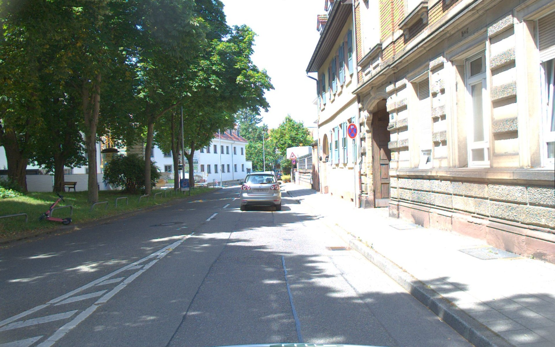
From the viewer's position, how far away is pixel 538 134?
723 cm

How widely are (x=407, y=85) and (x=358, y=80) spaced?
5.35 meters

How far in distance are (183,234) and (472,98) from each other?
25.2 feet

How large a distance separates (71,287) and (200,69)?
931 inches

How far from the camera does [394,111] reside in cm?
1367

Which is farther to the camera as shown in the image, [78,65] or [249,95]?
[249,95]

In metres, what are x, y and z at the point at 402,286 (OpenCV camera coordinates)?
(1.69, 1.54, 6.53)

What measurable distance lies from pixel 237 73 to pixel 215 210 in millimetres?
11852

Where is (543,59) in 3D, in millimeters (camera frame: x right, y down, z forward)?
(4029, -1630, 7189)

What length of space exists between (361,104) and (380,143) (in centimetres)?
156

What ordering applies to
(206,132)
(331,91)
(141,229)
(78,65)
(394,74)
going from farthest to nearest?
(206,132) → (331,91) → (78,65) → (141,229) → (394,74)

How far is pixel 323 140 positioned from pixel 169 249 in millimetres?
21096

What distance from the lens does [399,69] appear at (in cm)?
1322

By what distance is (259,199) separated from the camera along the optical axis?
18764mm

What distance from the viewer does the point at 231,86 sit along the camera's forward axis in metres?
30.3

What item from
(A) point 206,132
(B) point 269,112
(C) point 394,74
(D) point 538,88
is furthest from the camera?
(A) point 206,132

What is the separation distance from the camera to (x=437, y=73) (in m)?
10.7

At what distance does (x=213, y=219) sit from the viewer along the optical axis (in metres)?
16.4

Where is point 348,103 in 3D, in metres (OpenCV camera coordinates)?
(2.93, -2.84, 20.58)

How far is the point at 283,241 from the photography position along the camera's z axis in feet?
36.9

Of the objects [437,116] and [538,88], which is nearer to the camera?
[538,88]

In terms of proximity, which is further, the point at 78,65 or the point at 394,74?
the point at 78,65

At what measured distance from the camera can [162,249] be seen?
388 inches
